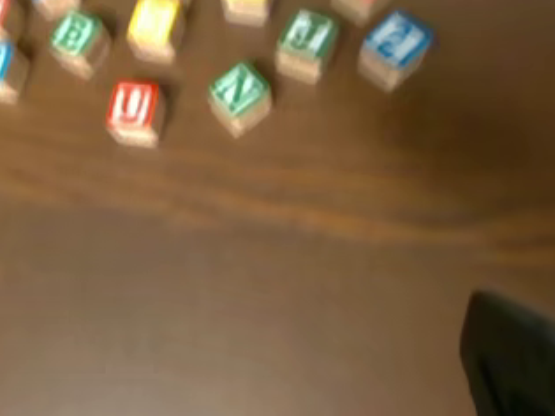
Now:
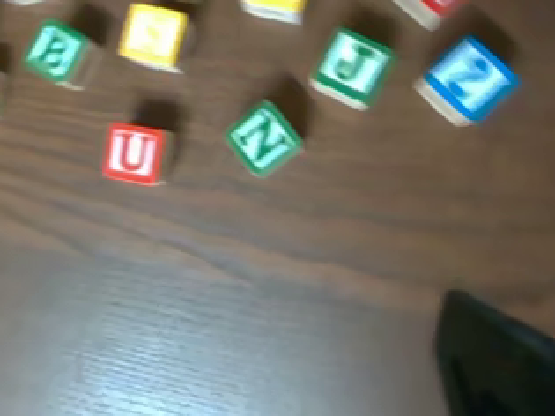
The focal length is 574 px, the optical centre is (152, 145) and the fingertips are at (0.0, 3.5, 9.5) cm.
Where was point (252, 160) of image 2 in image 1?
[229, 105]
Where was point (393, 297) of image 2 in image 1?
[351, 231]
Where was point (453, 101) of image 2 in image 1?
[385, 52]
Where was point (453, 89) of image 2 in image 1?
[386, 43]
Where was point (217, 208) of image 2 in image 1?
[201, 162]
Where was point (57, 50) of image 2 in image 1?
[76, 28]
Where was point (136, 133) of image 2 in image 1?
[136, 85]
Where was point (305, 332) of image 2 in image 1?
[281, 268]
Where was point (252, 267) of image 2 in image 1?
[230, 212]
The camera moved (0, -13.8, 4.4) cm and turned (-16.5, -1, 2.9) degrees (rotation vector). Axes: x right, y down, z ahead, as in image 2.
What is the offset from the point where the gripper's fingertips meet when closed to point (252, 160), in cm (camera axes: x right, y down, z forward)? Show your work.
In image 1: (229, 105)
Lens distortion: small
With the camera's turn undone = (229, 105) rotated by (16.5, 1, -2.9) degrees = (238, -74)
Parallax in y = -74 − 160 = -234 px
Pixels from centre = -74 − 145 = -219 px
Depth = (focal length × move down − pixels from centre × move ahead) / parallax = (574 × (-13.8) − (-219) × 4.4) / (-234) = (-7921.2 − (-963.6)) / (-234) = -6957.6 / (-234) = 29.7 cm
Right of the camera = (x − centre x) × depth / focal length = (252 − 152) × 29.7 / 574 = 5.2 cm
Down from the camera = (y − centre y) × depth / focal length = (160 − 145) × 29.7 / 574 = 0.8 cm
From the fingertips = (right, down, depth) − fingertips = (5.2, 0.8, 29.7) − (0.0, 3.5, 9.5) = (5.2, -2.7, 20.2) cm
Would closing now pinch that exact spot? no
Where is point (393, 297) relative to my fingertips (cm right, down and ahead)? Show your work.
In image 1: (351, 231)
Lens distortion: small
With the camera's turn undone = (351, 231) rotated by (16.5, 1, -2.9) degrees = (362, 54)
Parallax in y = 54 − 297 = -243 px
Pixels from centre = 54 − 145 = -91 px
Depth = (focal length × move down − pixels from centre × move ahead) / parallax = (574 × (-13.8) − (-91) × 4.4) / (-243) = (-7921.2 − (-400.4)) / (-243) = -7520.8 / (-243) = 30.9 cm
Right of the camera = (x − centre x) × depth / focal length = (393 − 152) × 30.9 / 574 = 13.0 cm
Down from the camera = (y − centre y) × depth / focal length = (297 − 145) × 30.9 / 574 = 8.2 cm
From the fingertips = (right, down, depth) − fingertips = (13.0, 8.2, 30.9) − (0.0, 3.5, 9.5) = (13.0, 4.7, 21.4) cm
Would closing now pinch that exact spot? no
